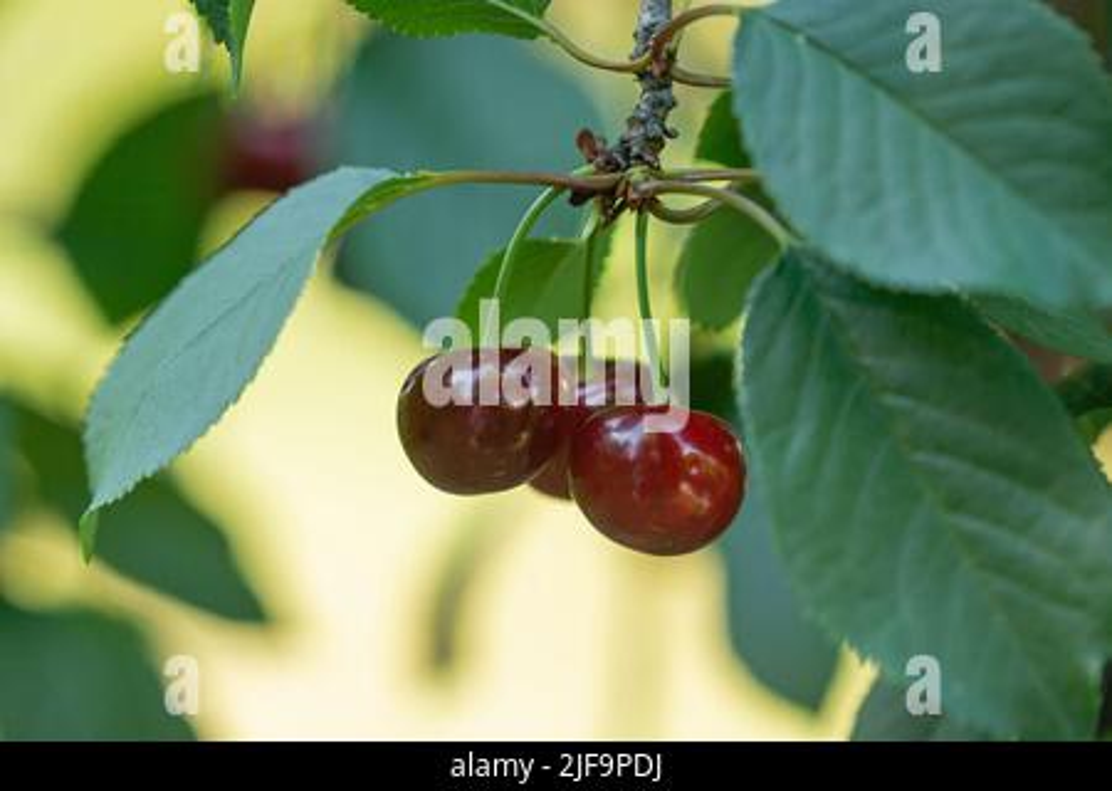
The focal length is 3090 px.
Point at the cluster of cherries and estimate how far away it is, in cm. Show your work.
Position in the image: (574, 443)
Opposite edges: (401, 391), (742, 495)
Size in the image = √((742 - 401)² + (495 - 391)²) = 357 px
Actual size ≈ 4.8 cm
Depth = focal length · actual size / size in the image = 3090 · 4.8 / 357 = 41.5 cm
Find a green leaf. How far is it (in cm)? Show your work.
Position in the image: (218, 329)
Opposite edges: (90, 510), (362, 169)
Size in the image = √((362 - 90)² + (510 - 169)²) = 436 px
Actual size ≈ 5.5 cm
Depth = focal length · actual size / size in the image = 3090 · 5.5 / 436 = 39.0 cm
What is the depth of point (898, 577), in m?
0.352
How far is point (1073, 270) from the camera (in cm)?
35.2
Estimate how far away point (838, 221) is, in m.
0.351
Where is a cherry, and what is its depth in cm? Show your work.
Position in the image: (658, 478)
Opposite edges: (572, 463), (742, 495)
Size in the image = √((742 - 572)² + (495 - 463)²) = 173 px
Actual size ≈ 2.3 cm
Depth = focal length · actual size / size in the image = 3090 · 2.3 / 173 = 41.1 cm
